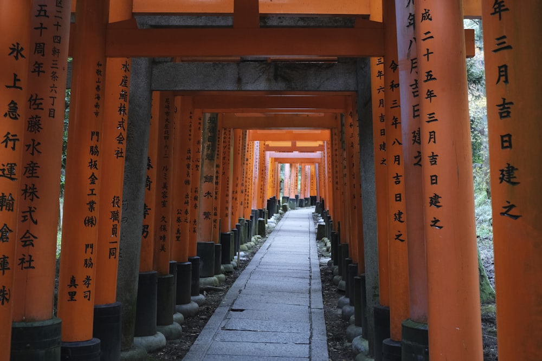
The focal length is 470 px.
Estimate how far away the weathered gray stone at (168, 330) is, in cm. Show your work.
Edge pixels: (157, 329), (182, 329)
Real size ≈ 31.2 cm
Apparent size = 182 - 157 = 25 px
Distance from the camera = focal length * real size / apparent size = 470 * 31.2 / 25 = 586.6 cm
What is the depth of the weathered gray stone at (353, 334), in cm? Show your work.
Edge pixels: (350, 324), (350, 342)
Real size ≈ 21.1 cm
Apparent size = 342 - 324 = 18 px
Distance from the camera = focal length * real size / apparent size = 470 * 21.1 / 18 = 550.9 cm
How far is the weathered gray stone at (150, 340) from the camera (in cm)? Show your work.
Edge pixels: (135, 345), (165, 339)
Real size ≈ 35.5 cm
Apparent size = sqrt((165 - 135)^2 + (345 - 339)^2) = 31 px
Distance from the camera = focal length * real size / apparent size = 470 * 35.5 / 31 = 538.2 cm
